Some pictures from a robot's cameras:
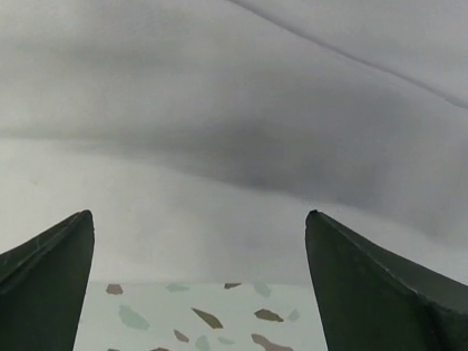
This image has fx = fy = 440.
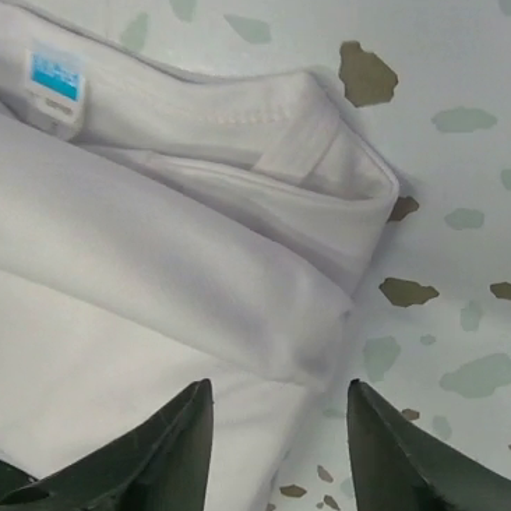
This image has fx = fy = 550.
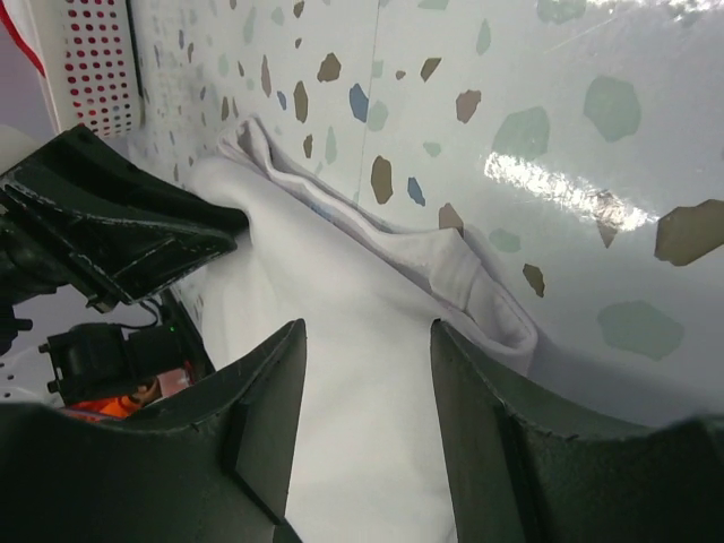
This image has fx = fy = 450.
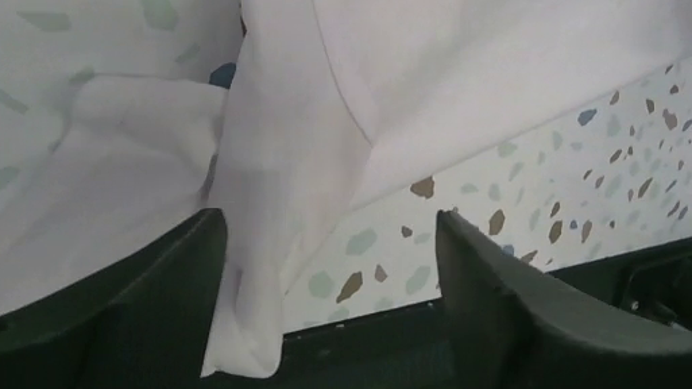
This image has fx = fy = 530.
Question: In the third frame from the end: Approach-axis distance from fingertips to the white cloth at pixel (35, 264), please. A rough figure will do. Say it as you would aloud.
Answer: forty-four millimetres

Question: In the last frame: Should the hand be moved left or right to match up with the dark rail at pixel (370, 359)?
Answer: right

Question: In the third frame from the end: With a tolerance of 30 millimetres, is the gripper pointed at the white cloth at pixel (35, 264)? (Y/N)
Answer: N

